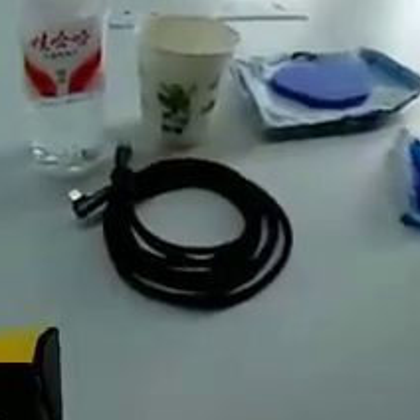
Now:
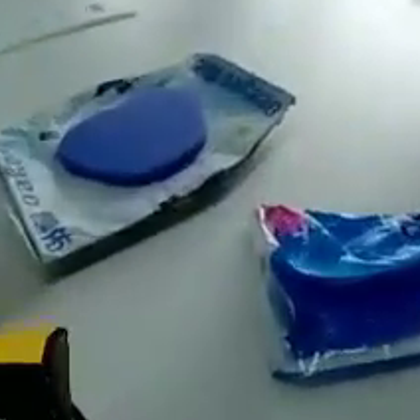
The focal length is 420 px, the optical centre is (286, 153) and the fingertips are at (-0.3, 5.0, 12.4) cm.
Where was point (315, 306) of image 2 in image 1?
out of view
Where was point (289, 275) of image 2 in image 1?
out of view
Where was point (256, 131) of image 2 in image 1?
[402, 97]
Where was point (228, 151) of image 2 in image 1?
[383, 103]
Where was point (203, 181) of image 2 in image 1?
[367, 113]
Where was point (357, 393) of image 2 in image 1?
out of view
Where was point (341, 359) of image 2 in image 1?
out of view
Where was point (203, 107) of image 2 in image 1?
[367, 77]
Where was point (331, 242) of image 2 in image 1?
out of view
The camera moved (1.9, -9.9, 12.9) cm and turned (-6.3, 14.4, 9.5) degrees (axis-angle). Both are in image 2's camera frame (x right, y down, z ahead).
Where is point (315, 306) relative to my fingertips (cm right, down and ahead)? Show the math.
Same point in image 1: out of view, so can't triangulate
Depth by eye ≈ 20.1 cm
Right of the camera ≈ 1.5 cm
Down from the camera ≈ 7.6 cm
Offset = (right, down, depth) - fingertips = (1.5, 7.6, 20.1) - (-0.3, 5.0, 12.4) = (1.8, 2.6, 7.7) cm
Between the fingers? no
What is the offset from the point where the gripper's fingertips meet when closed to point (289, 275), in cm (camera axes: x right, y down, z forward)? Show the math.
Same point in image 1: out of view, so can't triangulate
Depth by eye ≈ 19.8 cm
Right of the camera ≈ 0.2 cm
Down from the camera ≈ 5.9 cm
Offset = (right, down, depth) - fingertips = (0.2, 5.9, 19.8) - (-0.3, 5.0, 12.4) = (0.5, 0.9, 7.4) cm
Between the fingers? no
